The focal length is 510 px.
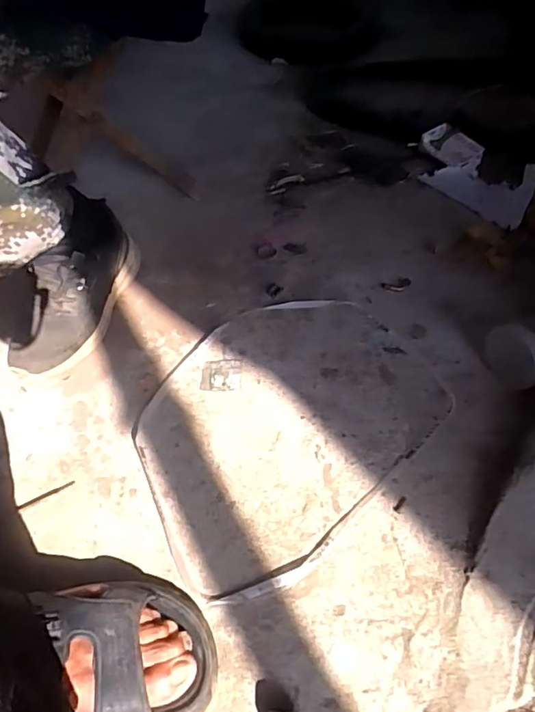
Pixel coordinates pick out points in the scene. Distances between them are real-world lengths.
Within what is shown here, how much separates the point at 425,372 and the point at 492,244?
11.30 inches

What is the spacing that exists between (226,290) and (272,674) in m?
0.494

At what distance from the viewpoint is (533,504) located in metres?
0.532

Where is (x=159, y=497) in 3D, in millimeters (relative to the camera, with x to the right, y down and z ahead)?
(-119, 155, 561)

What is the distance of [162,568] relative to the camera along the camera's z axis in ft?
1.690

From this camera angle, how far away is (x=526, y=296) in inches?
29.15

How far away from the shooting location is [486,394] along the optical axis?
632mm

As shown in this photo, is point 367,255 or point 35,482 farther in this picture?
point 367,255

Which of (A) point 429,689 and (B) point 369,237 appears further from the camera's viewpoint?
(B) point 369,237

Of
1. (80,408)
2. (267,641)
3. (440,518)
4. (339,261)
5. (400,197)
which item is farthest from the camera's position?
(400,197)

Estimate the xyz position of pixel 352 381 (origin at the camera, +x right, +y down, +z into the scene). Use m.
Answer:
(0.109, 0.033, 0.658)

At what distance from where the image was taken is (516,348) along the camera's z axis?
2.058 feet

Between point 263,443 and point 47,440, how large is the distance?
255 millimetres

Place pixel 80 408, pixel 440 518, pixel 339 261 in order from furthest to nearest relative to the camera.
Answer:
pixel 339 261 → pixel 80 408 → pixel 440 518

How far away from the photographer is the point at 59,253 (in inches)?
26.07

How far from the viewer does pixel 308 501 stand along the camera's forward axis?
1.841ft

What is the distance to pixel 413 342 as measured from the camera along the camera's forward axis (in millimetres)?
695

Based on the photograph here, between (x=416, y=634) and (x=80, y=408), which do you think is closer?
(x=416, y=634)

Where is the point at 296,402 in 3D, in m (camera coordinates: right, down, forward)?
(0.036, 0.059, 0.642)

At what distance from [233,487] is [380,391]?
0.725ft

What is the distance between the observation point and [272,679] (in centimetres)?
46.0

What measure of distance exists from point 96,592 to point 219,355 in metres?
0.325

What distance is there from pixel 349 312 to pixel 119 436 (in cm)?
35.5
